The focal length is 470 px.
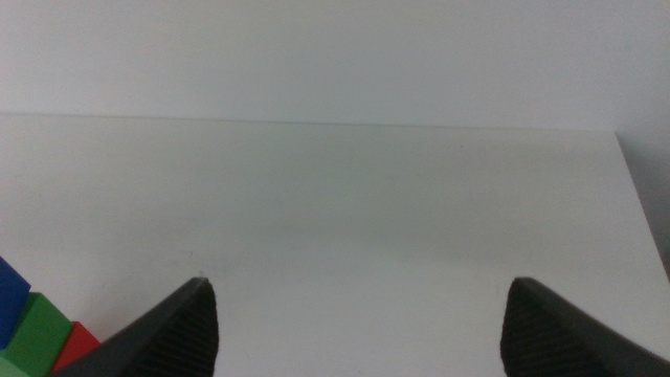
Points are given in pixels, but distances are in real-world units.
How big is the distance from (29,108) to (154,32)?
0.926 ft

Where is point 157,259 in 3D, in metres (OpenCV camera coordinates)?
(-0.187, 0.075, 0.499)

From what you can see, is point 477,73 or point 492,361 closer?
point 492,361

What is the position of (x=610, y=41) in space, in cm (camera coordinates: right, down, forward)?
(28.9, -15.3, 49.8)

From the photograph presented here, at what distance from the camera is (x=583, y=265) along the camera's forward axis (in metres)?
0.454

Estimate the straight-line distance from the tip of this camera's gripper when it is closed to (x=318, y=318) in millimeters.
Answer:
336

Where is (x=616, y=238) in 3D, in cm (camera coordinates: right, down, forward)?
(27.8, 5.0, 47.2)

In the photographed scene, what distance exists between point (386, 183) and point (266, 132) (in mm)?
182

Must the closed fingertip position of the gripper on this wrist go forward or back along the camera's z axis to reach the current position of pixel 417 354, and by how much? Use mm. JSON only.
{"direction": "forward", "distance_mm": 293}

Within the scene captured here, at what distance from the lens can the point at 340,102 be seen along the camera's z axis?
60.9cm

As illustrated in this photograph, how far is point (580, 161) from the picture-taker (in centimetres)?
55.0

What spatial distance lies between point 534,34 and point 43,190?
0.594m

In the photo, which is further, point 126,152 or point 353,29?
point 126,152

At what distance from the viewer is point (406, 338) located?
421 mm

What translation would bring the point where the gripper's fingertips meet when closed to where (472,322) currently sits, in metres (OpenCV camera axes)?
(0.116, 0.089, 0.307)

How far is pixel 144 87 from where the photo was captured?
64.8 centimetres

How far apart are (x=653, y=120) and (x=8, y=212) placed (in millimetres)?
762

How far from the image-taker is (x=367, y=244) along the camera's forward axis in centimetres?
49.4

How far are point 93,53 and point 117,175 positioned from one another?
0.552 feet

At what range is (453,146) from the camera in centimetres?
58.4

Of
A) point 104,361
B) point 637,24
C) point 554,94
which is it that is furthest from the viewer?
point 554,94

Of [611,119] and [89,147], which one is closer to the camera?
[611,119]

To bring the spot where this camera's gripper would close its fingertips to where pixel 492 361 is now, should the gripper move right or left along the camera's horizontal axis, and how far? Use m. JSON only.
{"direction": "right", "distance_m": 0.125}

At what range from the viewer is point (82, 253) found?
508 mm

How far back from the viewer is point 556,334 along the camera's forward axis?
93 millimetres

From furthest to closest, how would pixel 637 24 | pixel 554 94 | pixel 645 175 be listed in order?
pixel 645 175 > pixel 554 94 > pixel 637 24

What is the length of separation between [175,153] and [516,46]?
0.427 m
